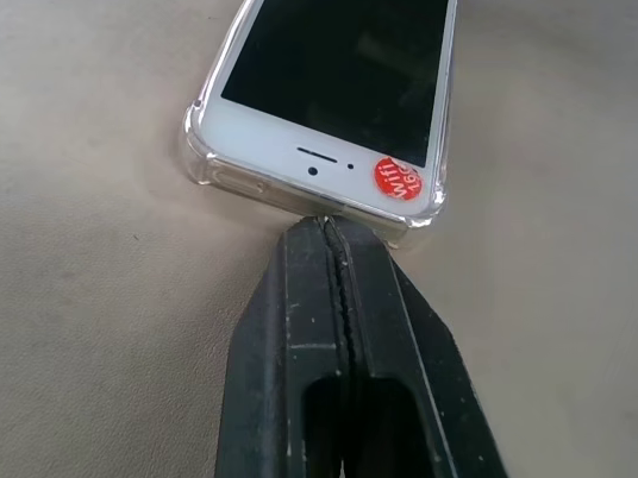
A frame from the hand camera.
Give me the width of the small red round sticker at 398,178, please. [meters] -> The small red round sticker at 398,178 is roughly 0.012 m across.
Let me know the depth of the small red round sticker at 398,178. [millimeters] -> The small red round sticker at 398,178 has a depth from the camera of 106 mm.
